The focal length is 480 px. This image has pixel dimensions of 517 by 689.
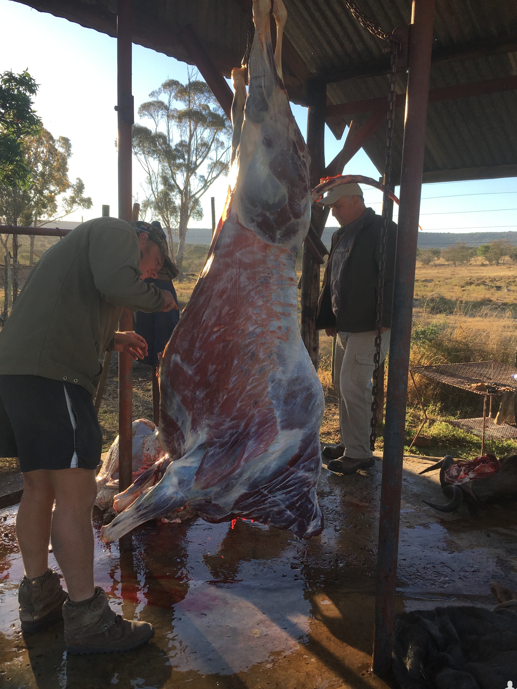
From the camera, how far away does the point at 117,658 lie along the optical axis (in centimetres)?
194

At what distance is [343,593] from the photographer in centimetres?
240

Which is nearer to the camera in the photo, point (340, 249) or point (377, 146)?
point (340, 249)

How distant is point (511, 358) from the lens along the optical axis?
32.9 feet

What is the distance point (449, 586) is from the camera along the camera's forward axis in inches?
99.2

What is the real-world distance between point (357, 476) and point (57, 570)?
2.37 metres

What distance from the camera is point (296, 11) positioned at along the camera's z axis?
426 centimetres

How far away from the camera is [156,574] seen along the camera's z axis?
2.56 m

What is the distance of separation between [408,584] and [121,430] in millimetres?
1771

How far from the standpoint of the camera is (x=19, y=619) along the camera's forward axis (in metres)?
2.16

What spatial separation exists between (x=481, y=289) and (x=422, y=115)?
3350cm

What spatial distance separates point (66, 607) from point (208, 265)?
1.62 m

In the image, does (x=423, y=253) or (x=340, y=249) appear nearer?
(x=340, y=249)

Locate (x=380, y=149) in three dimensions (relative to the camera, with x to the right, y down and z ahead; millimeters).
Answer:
(1541, -2469, 6082)

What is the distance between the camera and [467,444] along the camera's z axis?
236 inches

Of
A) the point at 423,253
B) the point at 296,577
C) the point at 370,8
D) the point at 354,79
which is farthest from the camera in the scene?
the point at 423,253

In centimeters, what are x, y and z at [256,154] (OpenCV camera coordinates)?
(-1, -82, 208)

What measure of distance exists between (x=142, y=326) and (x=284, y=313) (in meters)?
2.94

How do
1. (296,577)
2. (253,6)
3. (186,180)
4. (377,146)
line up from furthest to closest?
(186,180) > (377,146) > (296,577) > (253,6)

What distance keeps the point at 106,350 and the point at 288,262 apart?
3.59 ft

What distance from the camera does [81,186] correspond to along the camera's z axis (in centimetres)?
2812

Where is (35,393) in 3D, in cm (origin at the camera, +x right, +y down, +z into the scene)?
(-93, 21, 199)

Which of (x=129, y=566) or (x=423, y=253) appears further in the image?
(x=423, y=253)
